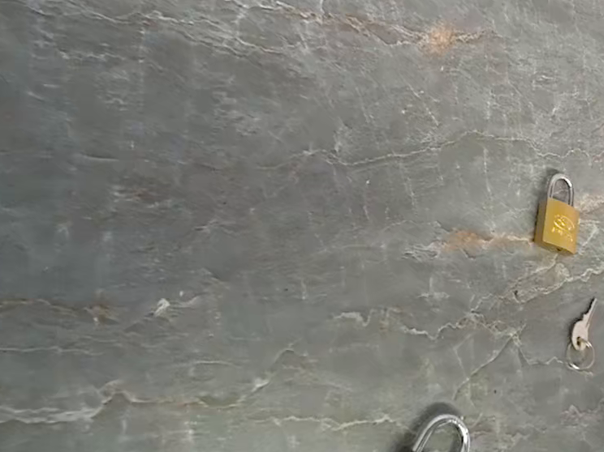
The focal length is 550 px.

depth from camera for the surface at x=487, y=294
10.4 inches

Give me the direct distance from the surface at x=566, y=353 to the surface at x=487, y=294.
2.3 inches

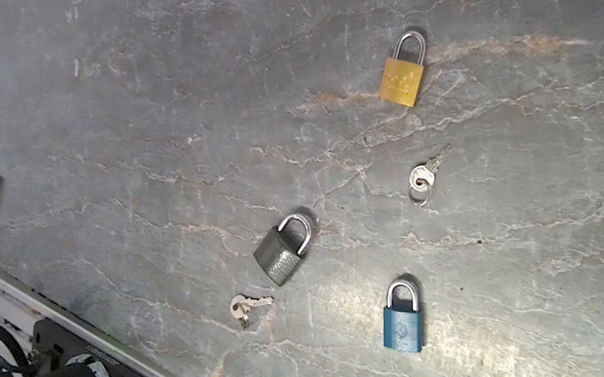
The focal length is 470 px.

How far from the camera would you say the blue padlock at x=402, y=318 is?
11.8 inches

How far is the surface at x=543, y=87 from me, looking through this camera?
10.1 inches

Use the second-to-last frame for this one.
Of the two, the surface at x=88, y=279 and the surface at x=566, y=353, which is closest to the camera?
The surface at x=88, y=279

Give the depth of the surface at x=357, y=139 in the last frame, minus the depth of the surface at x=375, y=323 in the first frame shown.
2.9 inches

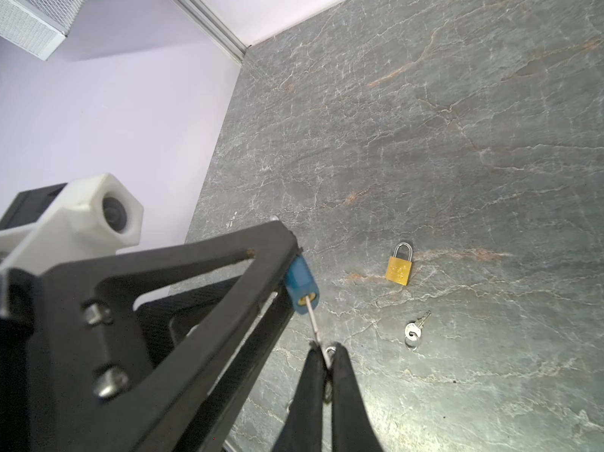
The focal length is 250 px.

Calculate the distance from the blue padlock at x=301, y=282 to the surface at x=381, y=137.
11.5 inches

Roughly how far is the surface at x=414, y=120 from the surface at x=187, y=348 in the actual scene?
13.0 inches

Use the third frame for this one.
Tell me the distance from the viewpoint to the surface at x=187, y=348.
3.0 inches

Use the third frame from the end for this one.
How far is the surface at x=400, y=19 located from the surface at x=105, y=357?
7.3 inches

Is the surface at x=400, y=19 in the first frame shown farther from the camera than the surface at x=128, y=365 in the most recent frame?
Yes

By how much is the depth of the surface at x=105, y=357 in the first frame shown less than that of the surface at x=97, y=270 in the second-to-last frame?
10.0 inches

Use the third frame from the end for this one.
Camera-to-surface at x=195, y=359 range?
8.9 inches

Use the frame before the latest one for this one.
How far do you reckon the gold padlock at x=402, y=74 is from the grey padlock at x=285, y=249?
5.5 inches

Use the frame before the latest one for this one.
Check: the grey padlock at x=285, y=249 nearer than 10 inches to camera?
No

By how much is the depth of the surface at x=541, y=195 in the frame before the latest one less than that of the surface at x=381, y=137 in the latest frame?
2.8 inches

